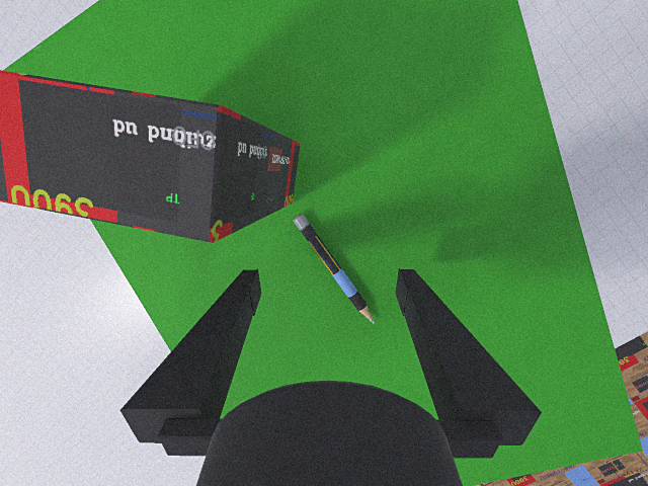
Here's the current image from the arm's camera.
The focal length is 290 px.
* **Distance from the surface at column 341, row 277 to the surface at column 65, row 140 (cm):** 14
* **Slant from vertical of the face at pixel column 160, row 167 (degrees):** 90
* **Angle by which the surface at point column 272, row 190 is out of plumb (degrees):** 0
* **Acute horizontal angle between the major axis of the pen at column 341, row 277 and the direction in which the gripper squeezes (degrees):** 55
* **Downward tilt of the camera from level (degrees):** 75
